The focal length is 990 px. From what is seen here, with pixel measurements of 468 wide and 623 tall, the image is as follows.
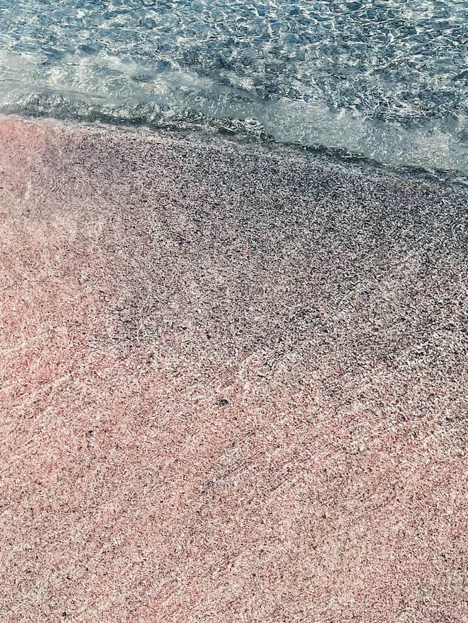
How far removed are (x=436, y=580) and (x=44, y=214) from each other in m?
4.33

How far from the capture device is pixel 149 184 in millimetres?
8419

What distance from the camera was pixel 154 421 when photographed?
20.5 feet

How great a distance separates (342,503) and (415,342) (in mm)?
1534

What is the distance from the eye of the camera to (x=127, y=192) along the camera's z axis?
8.30 metres

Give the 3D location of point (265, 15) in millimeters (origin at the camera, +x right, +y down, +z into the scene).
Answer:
(379, -3502, 11475)

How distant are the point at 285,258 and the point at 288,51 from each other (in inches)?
157

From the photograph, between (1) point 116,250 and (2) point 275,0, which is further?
(2) point 275,0

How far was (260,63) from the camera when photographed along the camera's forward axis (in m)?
10.5

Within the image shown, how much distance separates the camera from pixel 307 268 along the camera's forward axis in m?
7.48

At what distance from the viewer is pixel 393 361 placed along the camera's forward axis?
6.66 meters

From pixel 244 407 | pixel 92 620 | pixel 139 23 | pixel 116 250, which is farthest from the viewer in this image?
pixel 139 23

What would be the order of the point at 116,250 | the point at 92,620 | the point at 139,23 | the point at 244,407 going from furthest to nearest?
the point at 139,23 → the point at 116,250 → the point at 244,407 → the point at 92,620

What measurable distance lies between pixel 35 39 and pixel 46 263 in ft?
15.1

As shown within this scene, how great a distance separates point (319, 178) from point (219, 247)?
4.59 feet

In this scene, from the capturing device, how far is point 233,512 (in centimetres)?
570

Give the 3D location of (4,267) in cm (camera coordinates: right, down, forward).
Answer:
(-174, -34, 745)

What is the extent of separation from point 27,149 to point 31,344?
110 inches

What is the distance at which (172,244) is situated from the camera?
7.69m

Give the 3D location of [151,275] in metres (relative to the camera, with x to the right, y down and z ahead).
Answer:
(-0.62, -0.27, 7.38)

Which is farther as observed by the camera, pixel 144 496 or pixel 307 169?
pixel 307 169

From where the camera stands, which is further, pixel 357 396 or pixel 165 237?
pixel 165 237

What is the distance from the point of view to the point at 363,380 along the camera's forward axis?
6.52 metres
